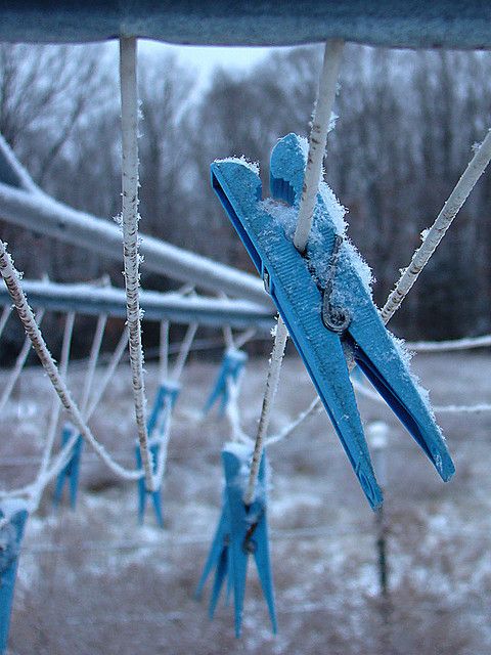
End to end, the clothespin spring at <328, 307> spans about 2.1 centimetres.
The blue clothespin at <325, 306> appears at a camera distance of 22.6 centimetres.
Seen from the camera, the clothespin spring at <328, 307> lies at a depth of 22.6 centimetres.
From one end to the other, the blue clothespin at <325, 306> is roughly 8.4 centimetres.
